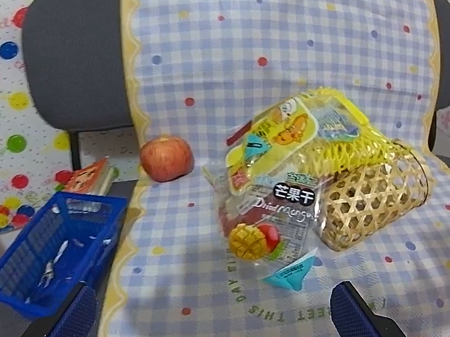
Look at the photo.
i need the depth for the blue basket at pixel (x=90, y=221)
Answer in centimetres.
Approx. 36.7 cm.
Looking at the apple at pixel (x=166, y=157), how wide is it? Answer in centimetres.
Approx. 8.0 cm.
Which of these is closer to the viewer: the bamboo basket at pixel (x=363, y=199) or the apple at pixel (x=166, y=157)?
The bamboo basket.
